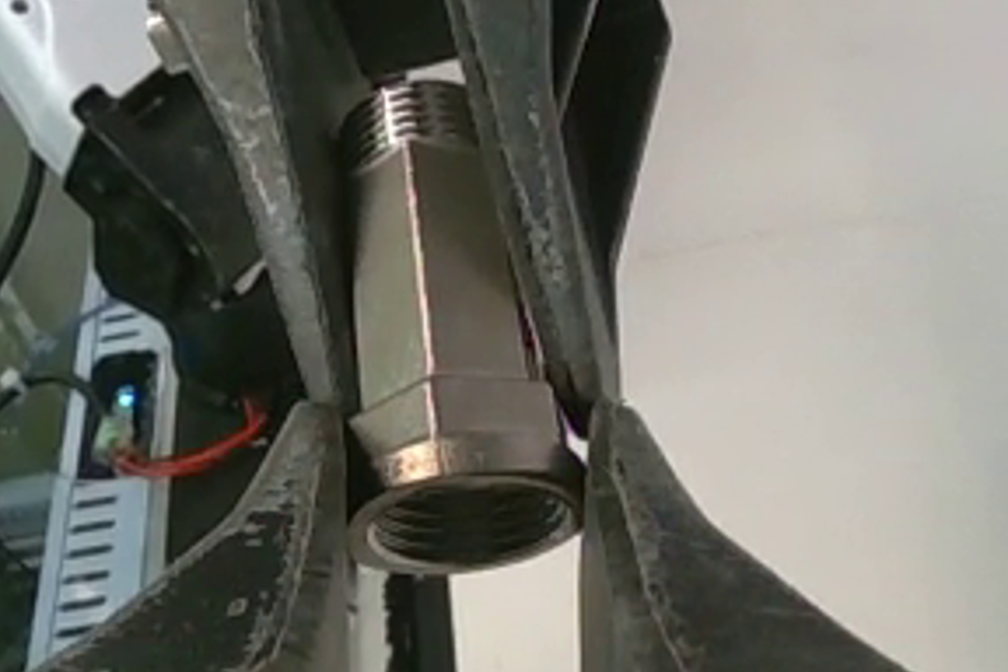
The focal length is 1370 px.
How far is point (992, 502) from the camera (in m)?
0.463
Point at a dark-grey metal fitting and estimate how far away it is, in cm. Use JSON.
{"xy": [456, 421], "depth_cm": 13.7}
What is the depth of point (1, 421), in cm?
58.2
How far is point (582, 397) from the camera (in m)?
0.149
